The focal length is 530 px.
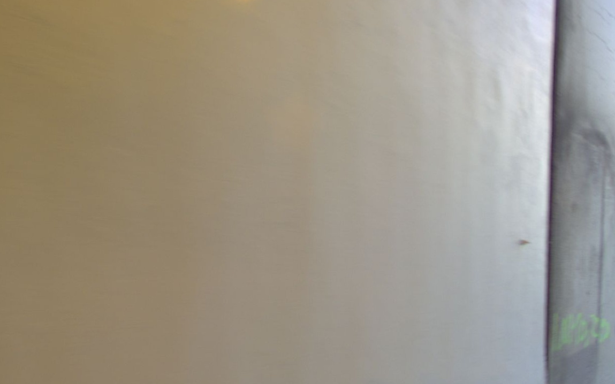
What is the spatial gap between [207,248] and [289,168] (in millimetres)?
506

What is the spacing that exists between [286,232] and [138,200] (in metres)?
0.65

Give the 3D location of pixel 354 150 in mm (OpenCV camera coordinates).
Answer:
(219, -188, 2571)

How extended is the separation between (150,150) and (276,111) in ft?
1.93

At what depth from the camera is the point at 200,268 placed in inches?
83.9

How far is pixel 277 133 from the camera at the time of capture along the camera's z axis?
7.80ft

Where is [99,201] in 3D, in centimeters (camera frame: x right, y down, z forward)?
(-79, 4, 199)

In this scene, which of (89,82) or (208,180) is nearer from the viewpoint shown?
(89,82)

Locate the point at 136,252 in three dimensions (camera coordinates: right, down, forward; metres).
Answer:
(-0.67, 0.23, 2.04)

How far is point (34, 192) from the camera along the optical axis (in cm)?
190

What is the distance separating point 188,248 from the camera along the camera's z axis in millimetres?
2136

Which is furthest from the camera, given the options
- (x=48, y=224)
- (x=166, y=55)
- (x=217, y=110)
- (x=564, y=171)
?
(x=564, y=171)

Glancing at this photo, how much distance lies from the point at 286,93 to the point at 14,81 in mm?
1070

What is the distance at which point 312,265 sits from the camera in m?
2.42

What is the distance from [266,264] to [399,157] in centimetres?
92

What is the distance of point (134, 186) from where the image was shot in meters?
2.07

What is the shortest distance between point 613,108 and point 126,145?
3884 mm

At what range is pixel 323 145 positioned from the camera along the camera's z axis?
2.48m

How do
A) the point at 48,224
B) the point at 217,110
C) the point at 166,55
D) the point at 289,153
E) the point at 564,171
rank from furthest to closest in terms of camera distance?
the point at 564,171 > the point at 289,153 > the point at 217,110 > the point at 166,55 > the point at 48,224

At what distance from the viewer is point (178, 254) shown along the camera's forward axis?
2.12 m

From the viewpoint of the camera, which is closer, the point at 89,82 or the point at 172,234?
the point at 89,82

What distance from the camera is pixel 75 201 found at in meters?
1.95

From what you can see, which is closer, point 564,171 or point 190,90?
point 190,90
